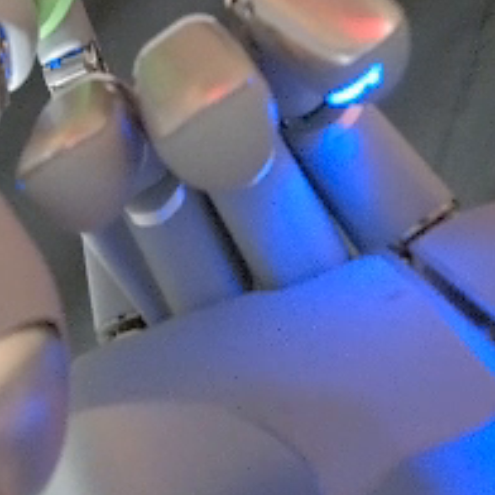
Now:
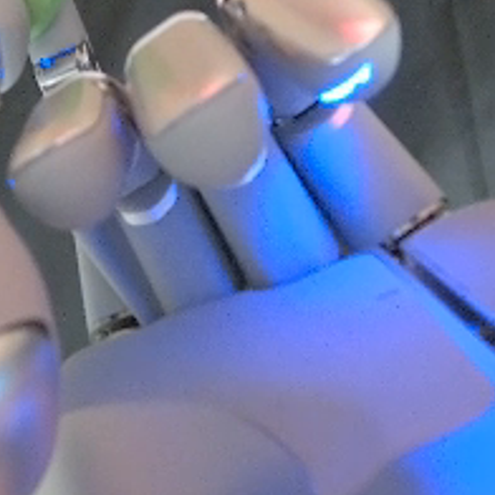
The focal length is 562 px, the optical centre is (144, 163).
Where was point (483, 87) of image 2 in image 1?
hidden
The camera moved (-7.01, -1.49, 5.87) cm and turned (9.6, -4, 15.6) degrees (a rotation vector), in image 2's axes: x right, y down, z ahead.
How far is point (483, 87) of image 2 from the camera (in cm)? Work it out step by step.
Match in image 1: hidden, so can't triangulate
Depth by eye ≈ 46.2 cm
